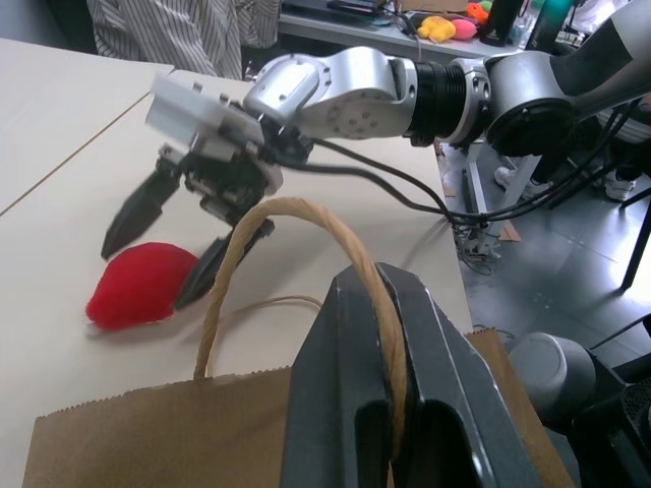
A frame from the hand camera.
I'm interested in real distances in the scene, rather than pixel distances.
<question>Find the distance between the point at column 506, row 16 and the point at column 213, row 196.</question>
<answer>46.0 in</answer>
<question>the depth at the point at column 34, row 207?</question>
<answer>13.6 in</answer>
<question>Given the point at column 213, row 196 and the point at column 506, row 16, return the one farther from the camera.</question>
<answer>The point at column 506, row 16</answer>
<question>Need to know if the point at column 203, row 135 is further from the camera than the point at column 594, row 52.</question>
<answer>No</answer>
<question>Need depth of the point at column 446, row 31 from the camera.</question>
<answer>42.5 in</answer>
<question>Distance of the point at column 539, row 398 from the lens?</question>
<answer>15.7 in</answer>
